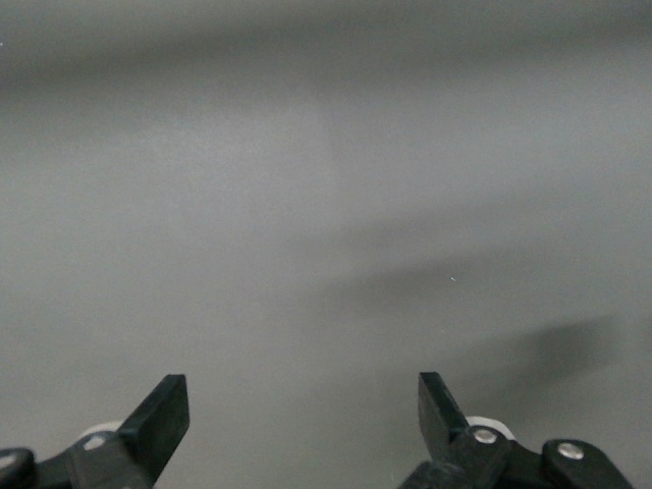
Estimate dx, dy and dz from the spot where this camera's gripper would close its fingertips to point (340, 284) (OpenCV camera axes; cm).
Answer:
(2.6, -1.3, 37.8)

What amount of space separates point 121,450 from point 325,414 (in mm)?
510

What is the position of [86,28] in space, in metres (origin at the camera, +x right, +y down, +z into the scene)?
(-0.288, -0.262, 0.463)

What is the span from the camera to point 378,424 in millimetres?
587

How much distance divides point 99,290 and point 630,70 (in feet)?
2.489

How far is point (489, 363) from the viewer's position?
581mm

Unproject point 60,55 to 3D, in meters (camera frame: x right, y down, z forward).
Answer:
(-0.320, -0.231, 0.467)

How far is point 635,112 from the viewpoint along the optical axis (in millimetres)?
526

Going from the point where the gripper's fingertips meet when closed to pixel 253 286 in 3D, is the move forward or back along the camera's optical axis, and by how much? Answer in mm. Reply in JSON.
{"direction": "forward", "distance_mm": 370}

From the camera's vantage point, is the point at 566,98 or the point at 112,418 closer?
the point at 566,98

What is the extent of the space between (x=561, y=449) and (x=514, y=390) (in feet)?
1.861

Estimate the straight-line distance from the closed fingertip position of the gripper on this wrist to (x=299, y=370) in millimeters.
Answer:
414

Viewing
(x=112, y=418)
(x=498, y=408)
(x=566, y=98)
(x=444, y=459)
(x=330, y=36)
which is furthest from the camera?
(x=498, y=408)

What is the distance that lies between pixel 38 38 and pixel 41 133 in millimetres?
109

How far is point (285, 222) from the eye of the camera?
0.521 meters

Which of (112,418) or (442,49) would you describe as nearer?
(442,49)

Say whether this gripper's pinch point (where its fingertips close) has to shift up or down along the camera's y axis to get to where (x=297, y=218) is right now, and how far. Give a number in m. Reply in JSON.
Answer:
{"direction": "up", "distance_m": 0.102}

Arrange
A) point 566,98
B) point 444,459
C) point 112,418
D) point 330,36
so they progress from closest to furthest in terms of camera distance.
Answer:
point 444,459
point 330,36
point 566,98
point 112,418

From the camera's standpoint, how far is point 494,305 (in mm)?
564

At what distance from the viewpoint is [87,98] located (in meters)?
0.477

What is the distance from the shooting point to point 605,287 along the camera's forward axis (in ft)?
1.872

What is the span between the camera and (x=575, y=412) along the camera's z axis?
0.607m

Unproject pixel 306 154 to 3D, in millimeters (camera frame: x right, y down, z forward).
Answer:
(-30, -121, 507)

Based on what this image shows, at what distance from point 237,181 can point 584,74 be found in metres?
0.473

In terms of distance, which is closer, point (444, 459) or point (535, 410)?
point (444, 459)

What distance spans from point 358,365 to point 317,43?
1.418 feet

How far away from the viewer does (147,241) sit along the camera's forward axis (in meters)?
0.514
